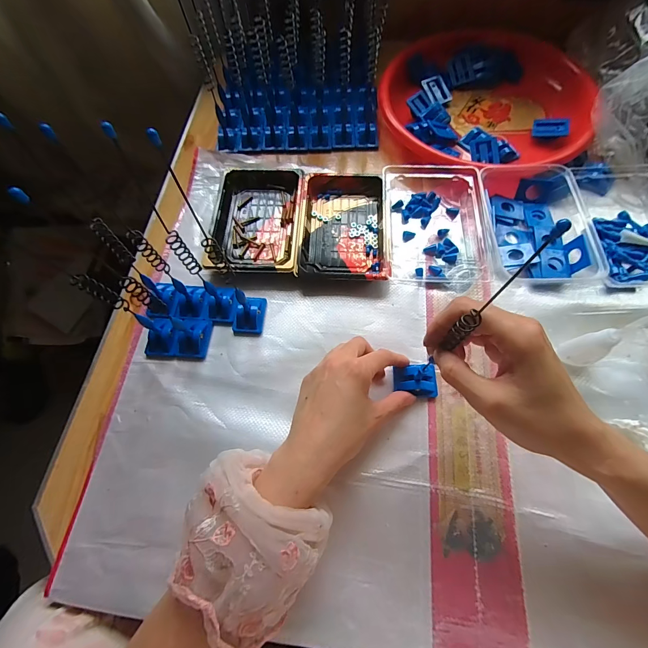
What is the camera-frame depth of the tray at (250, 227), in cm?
42.9
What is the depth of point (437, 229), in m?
0.397
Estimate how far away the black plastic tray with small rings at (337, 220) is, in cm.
42.0
